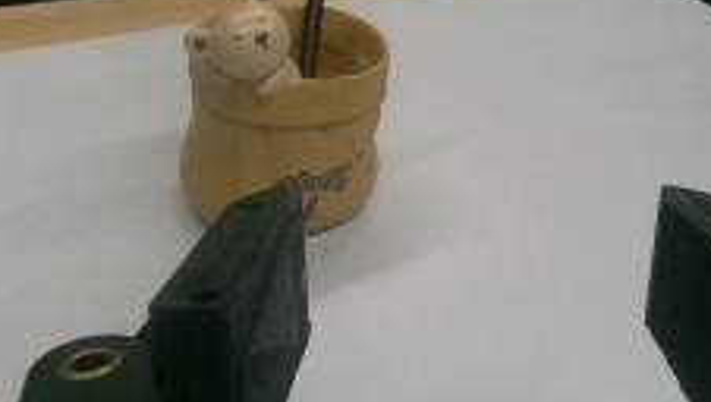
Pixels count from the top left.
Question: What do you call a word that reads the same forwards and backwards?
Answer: A palindrome.

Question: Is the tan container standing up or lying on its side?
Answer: Standing upright.

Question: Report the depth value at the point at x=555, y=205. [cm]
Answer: roughly 33.9 centimeters

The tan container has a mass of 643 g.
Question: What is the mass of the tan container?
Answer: The tan container has a mass of 643 g.

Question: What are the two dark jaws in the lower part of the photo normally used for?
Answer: They are normally used for gripping and holding objects.

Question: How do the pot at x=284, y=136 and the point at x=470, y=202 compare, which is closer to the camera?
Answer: the pot at x=284, y=136

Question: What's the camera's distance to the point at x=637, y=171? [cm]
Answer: roughly 37.4 centimeters

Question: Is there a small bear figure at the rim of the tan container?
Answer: Yes, there is.

